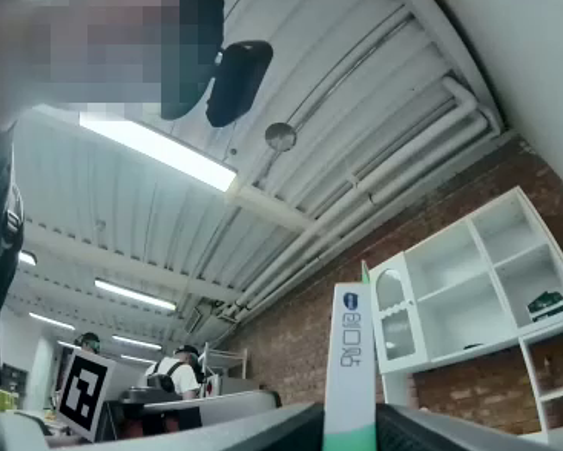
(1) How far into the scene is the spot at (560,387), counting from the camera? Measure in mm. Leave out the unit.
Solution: 360
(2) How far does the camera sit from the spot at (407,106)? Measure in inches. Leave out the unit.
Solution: 63.3
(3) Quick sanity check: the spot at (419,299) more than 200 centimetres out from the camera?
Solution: No
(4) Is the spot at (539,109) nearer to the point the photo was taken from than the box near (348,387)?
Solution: No
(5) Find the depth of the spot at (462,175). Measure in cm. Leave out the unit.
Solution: 144.5
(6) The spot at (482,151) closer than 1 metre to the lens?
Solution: No
